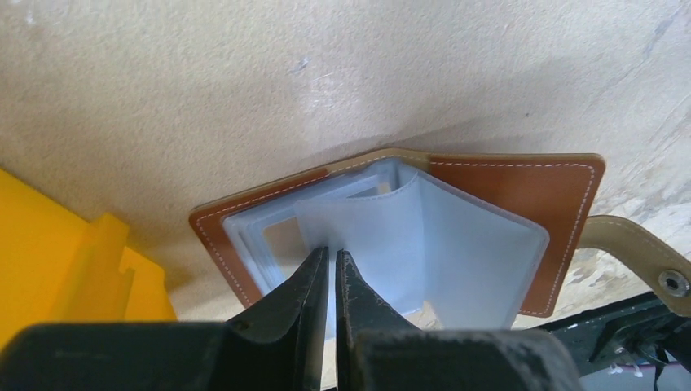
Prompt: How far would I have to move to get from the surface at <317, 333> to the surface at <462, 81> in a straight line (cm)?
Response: Approximately 10.5 centimeters.

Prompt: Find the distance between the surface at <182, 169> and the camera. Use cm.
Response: 12.5 centimeters or so.

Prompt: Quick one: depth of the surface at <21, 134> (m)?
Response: Somewhere near 0.105 meters.

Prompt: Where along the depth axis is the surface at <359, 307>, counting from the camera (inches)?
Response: 3.3 inches from the camera.

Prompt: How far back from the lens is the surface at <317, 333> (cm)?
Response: Depth: 10.1 centimeters.

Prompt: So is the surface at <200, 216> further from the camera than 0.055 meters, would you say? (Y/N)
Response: Y

